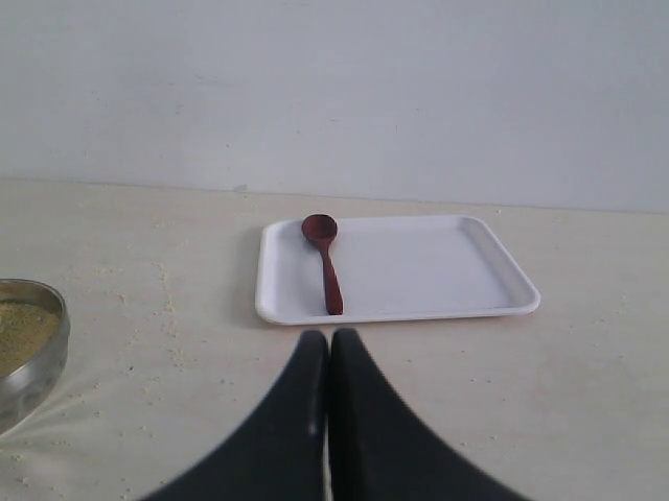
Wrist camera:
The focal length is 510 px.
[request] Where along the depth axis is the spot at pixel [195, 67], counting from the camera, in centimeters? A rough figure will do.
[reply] 64 centimeters
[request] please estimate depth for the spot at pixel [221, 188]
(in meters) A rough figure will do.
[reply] 0.72 meters
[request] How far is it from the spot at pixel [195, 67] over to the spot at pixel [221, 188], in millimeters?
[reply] 165 millimeters
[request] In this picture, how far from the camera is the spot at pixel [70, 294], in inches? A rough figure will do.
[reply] 20 inches
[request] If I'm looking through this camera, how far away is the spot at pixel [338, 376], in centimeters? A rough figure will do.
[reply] 9 centimeters
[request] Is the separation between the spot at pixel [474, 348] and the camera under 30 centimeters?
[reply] No
